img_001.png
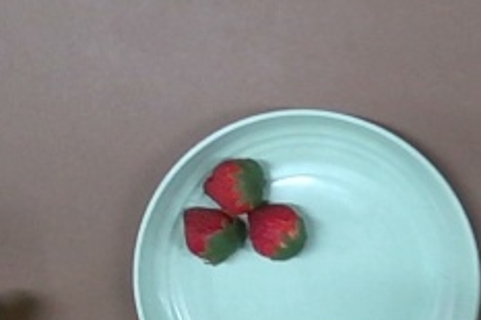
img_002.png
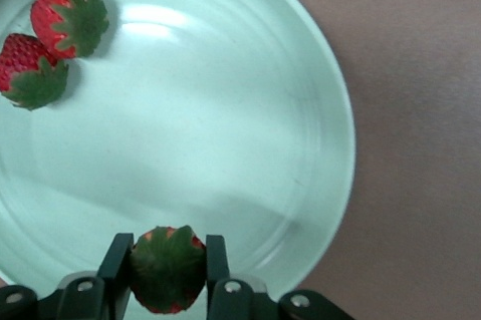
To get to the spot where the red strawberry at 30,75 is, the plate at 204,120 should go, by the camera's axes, 7.6 cm to the left, 1.9 cm up and 2.3 cm back.
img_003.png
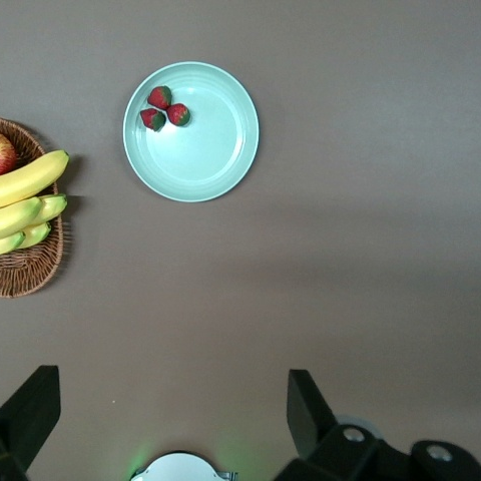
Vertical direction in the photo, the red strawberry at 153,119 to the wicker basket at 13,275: down.
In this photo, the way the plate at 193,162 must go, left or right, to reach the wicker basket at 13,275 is left.
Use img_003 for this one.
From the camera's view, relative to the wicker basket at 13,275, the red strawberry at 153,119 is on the right.
